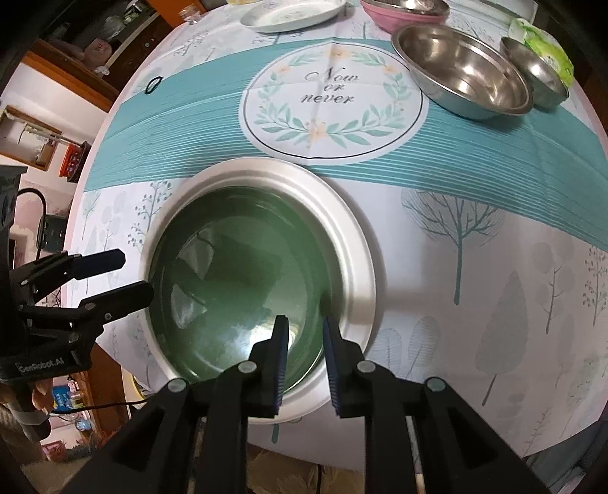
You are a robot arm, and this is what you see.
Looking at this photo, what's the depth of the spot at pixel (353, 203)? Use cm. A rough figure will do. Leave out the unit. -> 17
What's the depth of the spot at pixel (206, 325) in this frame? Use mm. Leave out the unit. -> 184
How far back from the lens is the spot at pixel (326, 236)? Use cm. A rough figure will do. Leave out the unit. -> 16
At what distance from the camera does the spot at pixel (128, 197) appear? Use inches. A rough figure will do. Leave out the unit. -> 10
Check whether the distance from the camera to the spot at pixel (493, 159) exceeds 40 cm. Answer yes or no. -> no
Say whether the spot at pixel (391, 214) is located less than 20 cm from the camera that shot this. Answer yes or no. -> yes
